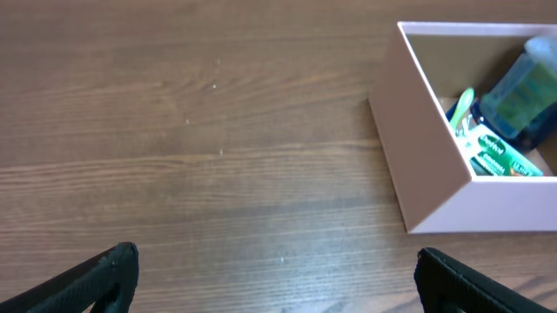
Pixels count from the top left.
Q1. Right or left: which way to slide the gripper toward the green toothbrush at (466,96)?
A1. Right.

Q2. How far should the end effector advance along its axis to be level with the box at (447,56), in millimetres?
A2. 269 mm in the pointing direction.

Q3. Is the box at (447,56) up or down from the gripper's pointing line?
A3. The gripper should go up.

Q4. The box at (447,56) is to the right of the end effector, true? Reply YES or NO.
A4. YES

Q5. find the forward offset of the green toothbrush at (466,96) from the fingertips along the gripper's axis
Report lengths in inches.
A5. Estimated 10.8 in.

